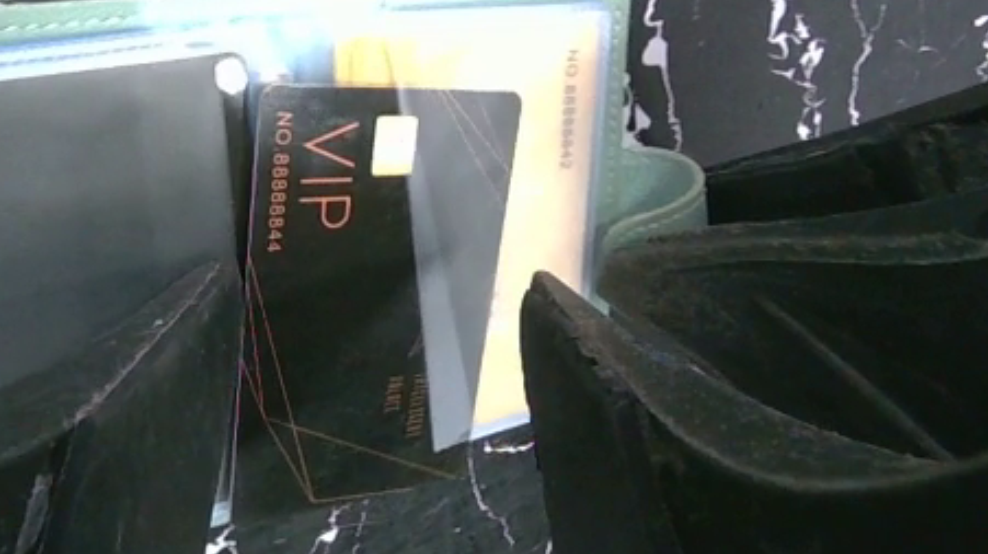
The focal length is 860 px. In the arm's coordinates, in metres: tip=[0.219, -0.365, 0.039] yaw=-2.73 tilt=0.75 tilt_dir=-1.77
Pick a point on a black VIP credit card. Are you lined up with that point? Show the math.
Black VIP credit card: pixel (338, 406)
Where the gripper would land if it went straight down: (353, 274)
Offset right in the picture ~ -0.003 m
Offset up in the picture ~ -0.027 m
Picture right, in the arm's axes = (cos(yaw), sin(yaw)) = (cos(-2.73), sin(-2.73)) = (-0.916, -0.400)
Picture up, in the arm's axes = (-sin(yaw), cos(yaw)) = (0.400, -0.916)
Move = offset right * picture right + offset up * picture up = -0.003 * (-0.916, -0.400) + (-0.027) * (0.400, -0.916) = (-0.008, 0.026) m
Goal = tip + move = (0.219, -0.365) + (-0.008, 0.026) = (0.211, -0.339) m
Length of the move = sqrt((-0.008)**2 + 0.026**2) = 0.027 m
Lined up (within 0.02 m)? 0.027 >= 0.02, so no
